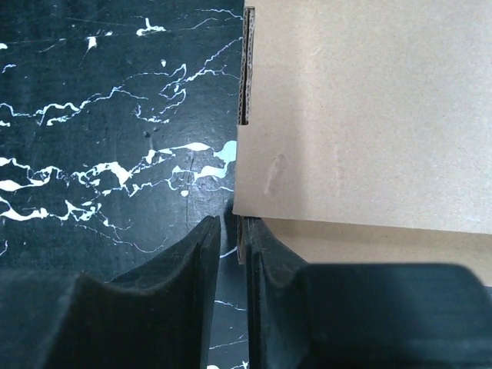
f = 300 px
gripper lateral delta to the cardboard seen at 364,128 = Right 2.3 inches.
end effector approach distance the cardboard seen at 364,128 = 0.6 inches.
